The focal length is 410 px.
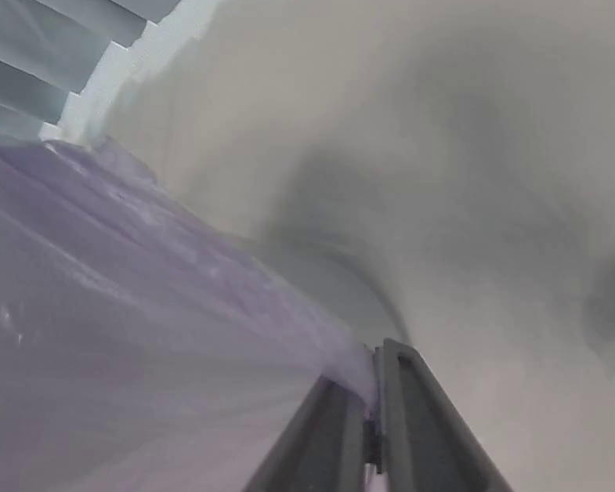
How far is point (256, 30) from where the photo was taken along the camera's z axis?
37.8 cm

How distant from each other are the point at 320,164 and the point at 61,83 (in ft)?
1.83

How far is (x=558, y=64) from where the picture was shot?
18.2cm

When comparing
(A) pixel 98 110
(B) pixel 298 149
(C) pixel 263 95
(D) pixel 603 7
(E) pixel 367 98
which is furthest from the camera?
(A) pixel 98 110

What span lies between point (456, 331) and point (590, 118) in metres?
0.14

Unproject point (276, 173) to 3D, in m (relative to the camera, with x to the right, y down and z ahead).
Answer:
(-0.026, -0.057, 0.326)

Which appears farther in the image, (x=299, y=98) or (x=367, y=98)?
(x=299, y=98)

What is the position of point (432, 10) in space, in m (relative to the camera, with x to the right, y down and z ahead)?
(0.085, -0.163, 0.241)

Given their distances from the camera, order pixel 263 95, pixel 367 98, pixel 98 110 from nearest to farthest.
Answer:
pixel 367 98
pixel 263 95
pixel 98 110

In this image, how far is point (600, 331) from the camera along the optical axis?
16.6 cm

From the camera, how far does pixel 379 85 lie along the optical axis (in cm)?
26.6

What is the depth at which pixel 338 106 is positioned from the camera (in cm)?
29.0

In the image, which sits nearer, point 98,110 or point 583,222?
point 583,222

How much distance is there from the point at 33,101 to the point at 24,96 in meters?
0.02

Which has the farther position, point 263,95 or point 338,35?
point 263,95

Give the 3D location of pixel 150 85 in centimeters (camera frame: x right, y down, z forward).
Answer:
(-22.7, -21.1, 52.7)

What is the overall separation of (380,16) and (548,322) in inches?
9.57

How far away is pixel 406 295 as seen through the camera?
0.784ft

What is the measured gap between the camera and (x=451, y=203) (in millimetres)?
224

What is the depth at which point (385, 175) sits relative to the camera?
25.6 centimetres

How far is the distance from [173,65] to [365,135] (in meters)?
0.35

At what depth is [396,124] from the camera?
253mm

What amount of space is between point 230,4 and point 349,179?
0.30 m
